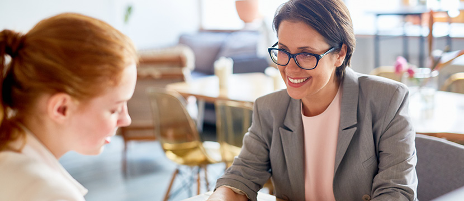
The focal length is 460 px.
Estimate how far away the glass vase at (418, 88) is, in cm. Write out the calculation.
Edges: (421, 67), (421, 109)
True size ≈ 21.5 cm
Size in pixels = 109 − 67 = 42 px
Distance = focal length × true size / size in pixels = 460 × 21.5 / 42 = 235.5 cm
